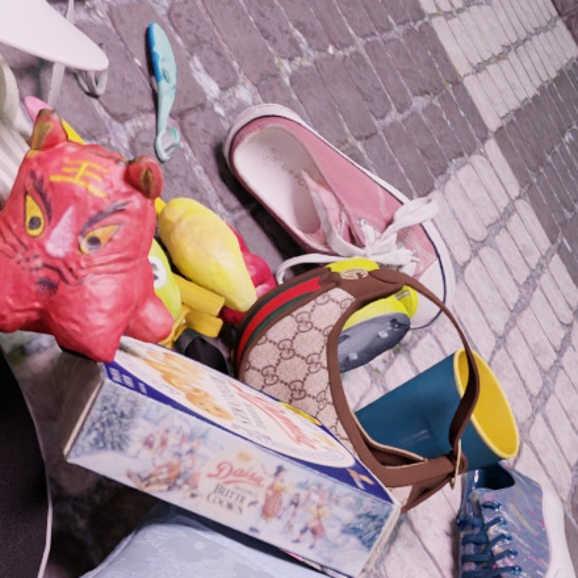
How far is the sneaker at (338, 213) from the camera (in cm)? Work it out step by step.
Opposite edges: (223, 148), (452, 292)
Actual span across the line of sight ~ 20.2 cm
Apparent span = sqrt((452 - 223)**2 + (292 - 148)**2) = 271 px
Focal length ~ 1210 px
Depth = focal length * actual span / apparent span = 1210 * 20.2 / 271 = 90.2 cm
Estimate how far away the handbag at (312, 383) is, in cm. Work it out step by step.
Opposite edges: (255, 303), (466, 469)
Actual span across the line of sight ~ 15.8 cm
Apparent span = sqrt((466 - 255)**2 + (469 - 303)**2) = 268 px
Depth = focal length * actual span / apparent span = 1210 * 15.8 / 268 = 71.3 cm
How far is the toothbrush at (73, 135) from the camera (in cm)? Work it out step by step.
Opposite edges: (24, 98), (166, 203)
Actual span across the line of sight ~ 10.4 cm
Apparent span = sqrt((166 - 24)**2 + (203 - 98)**2) = 177 px
Depth = focal length * actual span / apparent span = 1210 * 10.4 / 177 = 71.1 cm
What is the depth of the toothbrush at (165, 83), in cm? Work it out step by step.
Opposite edges: (159, 24), (168, 160)
Actual span across the line of sight ~ 9.5 cm
Apparent span = sqrt((168 - 159)**2 + (160 - 24)**2) = 136 px
Depth = focal length * actual span / apparent span = 1210 * 9.5 / 136 = 84.5 cm
